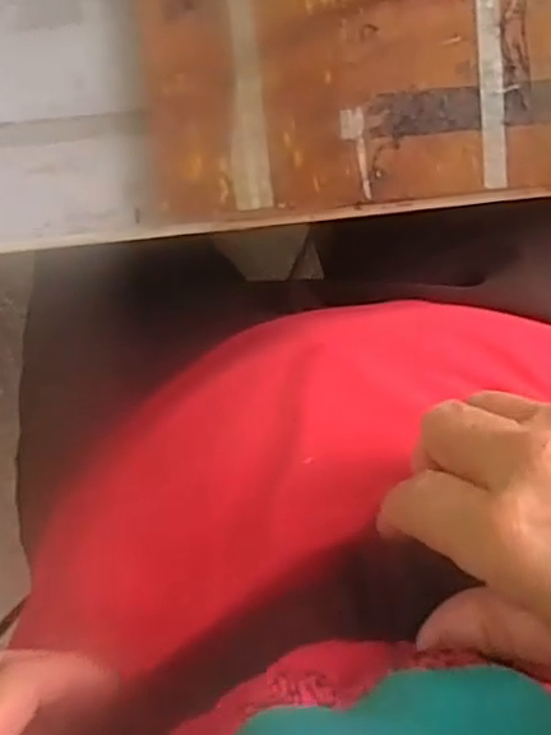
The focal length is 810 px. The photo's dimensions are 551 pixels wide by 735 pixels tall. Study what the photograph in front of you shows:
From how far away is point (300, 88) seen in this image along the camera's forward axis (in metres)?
0.309

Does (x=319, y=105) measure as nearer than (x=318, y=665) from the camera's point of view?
No

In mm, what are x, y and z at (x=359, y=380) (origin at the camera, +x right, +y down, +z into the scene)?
(33, 4, 316)

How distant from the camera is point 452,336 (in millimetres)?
337

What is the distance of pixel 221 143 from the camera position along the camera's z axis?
316mm

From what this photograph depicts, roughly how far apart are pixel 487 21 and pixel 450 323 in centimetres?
12.8

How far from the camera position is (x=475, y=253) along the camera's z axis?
0.396 metres

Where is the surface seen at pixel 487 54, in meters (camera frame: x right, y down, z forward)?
(0.085, -0.125, 0.302)

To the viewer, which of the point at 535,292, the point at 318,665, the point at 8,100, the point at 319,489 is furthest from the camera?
the point at 535,292

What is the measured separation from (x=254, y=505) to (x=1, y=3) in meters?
0.217

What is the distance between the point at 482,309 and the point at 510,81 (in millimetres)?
107

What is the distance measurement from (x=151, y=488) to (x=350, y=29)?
0.196 m

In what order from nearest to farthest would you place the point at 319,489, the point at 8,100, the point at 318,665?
the point at 318,665, the point at 319,489, the point at 8,100

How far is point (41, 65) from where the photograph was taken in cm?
31.8

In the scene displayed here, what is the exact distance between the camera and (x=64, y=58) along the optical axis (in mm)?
316

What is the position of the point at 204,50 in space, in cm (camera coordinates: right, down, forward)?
(-2.8, -12.4, 30.5)

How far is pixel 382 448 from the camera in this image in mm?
291

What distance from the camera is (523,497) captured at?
8.15 inches

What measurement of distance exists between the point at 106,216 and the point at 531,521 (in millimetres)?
212

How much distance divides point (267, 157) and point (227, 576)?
156mm

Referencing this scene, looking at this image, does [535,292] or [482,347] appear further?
[535,292]

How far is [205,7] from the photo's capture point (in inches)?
11.77
